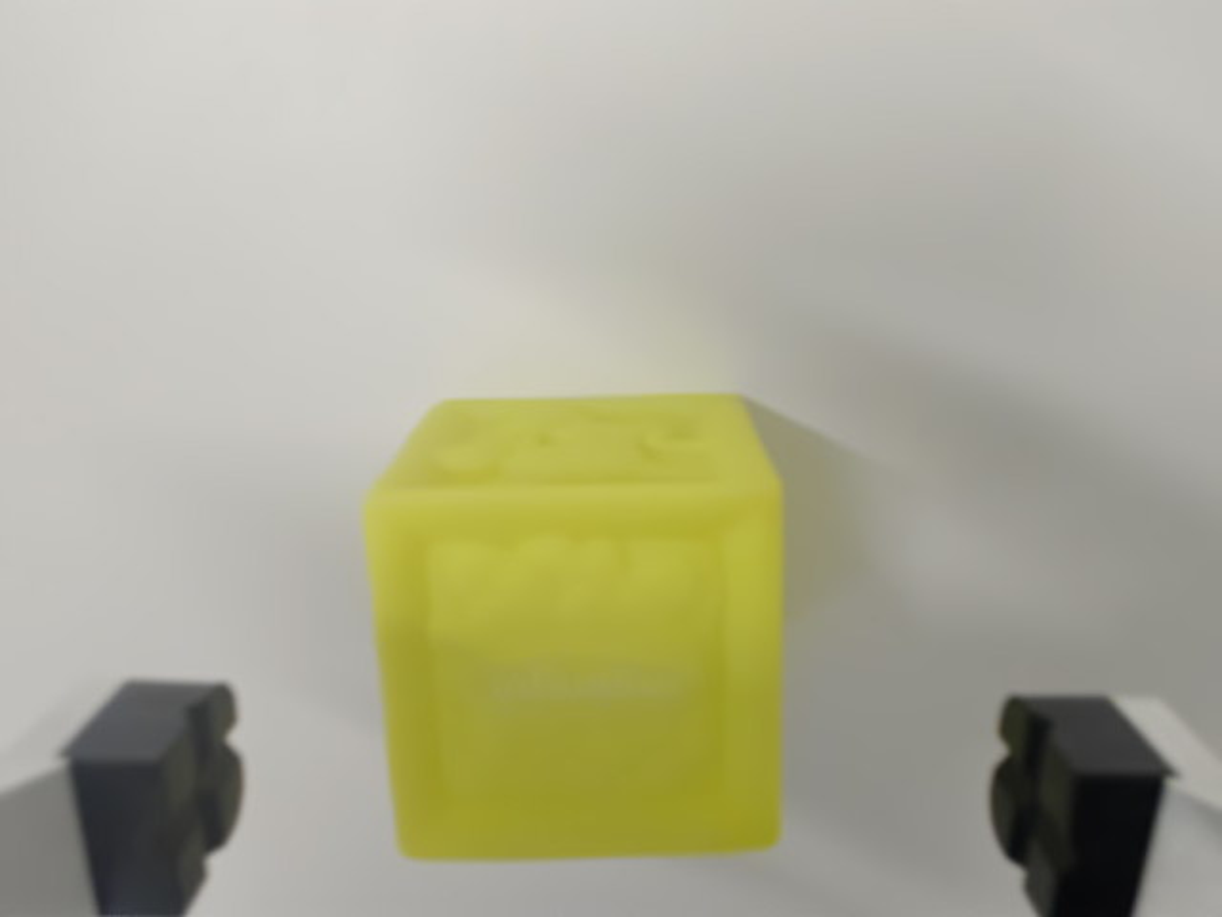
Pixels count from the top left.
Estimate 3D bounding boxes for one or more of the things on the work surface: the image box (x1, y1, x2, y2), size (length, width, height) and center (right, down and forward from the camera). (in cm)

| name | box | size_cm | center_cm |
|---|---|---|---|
| yellow rubber cube | [367, 395, 783, 858] | [5.5, 5.4, 5.3] | [-0.4, 2.2, 15.4] |

